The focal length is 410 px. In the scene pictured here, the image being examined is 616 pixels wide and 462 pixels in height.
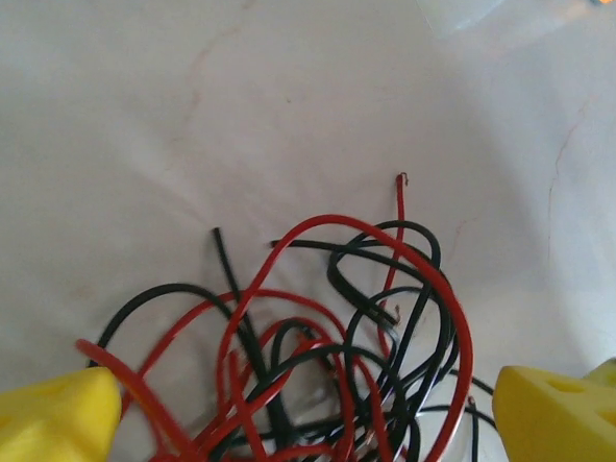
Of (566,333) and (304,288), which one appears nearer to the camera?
(304,288)

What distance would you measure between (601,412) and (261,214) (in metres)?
0.127

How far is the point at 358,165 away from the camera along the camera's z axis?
20.3cm

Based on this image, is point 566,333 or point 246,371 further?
point 566,333

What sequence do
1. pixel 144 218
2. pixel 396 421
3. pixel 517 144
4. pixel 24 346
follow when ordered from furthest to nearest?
pixel 517 144 > pixel 396 421 > pixel 144 218 > pixel 24 346

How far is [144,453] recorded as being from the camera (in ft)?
0.438

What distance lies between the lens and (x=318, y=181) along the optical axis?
0.617ft

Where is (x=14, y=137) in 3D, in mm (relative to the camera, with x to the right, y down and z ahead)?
(-91, -29, 124)

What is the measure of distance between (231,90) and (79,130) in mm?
61

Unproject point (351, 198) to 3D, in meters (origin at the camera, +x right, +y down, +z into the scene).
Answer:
(0.021, -0.015, 0.198)

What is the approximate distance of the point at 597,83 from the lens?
1.254ft

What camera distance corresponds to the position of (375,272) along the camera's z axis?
201 millimetres

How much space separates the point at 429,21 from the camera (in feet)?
0.815

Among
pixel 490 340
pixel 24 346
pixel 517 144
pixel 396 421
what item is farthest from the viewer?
pixel 517 144

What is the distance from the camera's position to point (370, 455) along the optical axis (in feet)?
0.551

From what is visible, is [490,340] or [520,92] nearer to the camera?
[490,340]

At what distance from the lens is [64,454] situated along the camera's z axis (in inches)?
2.91

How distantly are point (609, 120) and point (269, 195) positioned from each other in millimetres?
379

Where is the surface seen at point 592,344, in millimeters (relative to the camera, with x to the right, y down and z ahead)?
(221, 88, 319)

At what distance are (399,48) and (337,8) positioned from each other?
0.146 feet

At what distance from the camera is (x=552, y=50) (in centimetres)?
33.9

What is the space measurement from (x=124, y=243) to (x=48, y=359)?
4.2 centimetres

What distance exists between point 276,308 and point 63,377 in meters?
0.091
